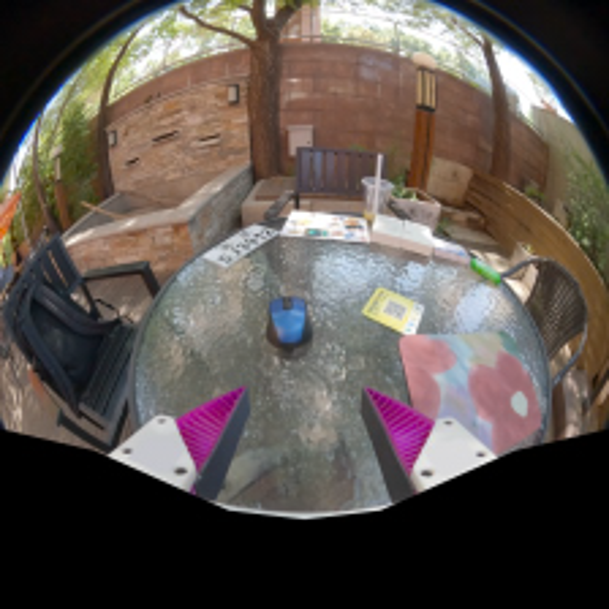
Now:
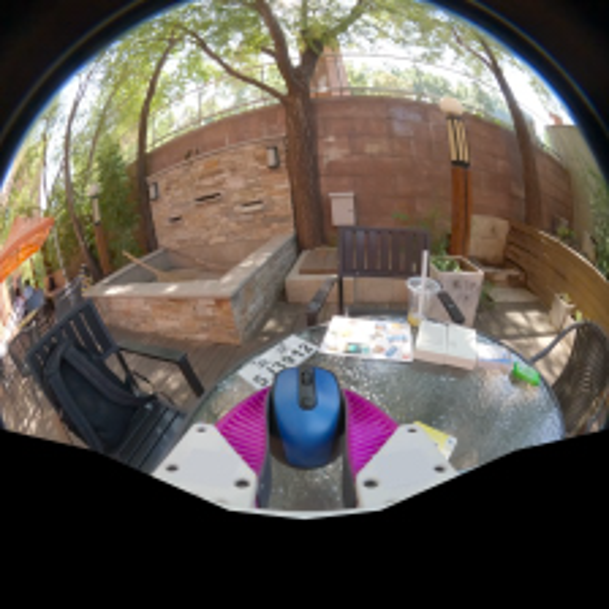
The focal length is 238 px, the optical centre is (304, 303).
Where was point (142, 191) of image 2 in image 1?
[101, 141]
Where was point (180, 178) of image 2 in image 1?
[139, 121]
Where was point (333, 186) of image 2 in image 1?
[292, 120]
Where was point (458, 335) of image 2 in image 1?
[414, 229]
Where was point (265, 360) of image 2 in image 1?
[228, 244]
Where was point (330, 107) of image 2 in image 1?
[297, 51]
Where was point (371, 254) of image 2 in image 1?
[328, 172]
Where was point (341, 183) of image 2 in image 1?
[300, 117]
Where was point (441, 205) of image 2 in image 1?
[402, 144]
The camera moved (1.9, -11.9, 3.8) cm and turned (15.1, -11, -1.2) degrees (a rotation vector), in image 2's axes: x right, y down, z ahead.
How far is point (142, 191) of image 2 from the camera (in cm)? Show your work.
Match in image 1: (101, 141)
Lens distortion: too large to triangulate
Depth by eye: about 318.9 cm
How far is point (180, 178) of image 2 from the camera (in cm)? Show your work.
Match in image 1: (139, 121)
Lens distortion: too large to triangulate
Depth by eye: about 302.0 cm
